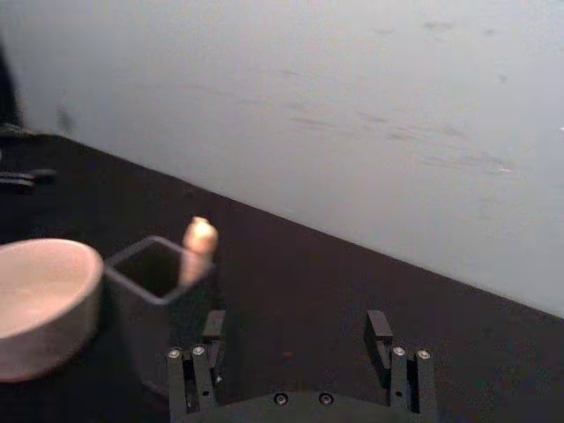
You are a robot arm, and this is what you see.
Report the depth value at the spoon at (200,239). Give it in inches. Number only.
8.9
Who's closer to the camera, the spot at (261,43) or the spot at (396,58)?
spot at (396,58)
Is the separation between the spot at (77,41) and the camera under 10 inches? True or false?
False
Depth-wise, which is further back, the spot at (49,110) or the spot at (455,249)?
spot at (49,110)
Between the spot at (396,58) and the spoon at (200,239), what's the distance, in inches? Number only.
12.0
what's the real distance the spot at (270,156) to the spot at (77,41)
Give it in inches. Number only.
18.7
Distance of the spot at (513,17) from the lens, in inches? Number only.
12.5
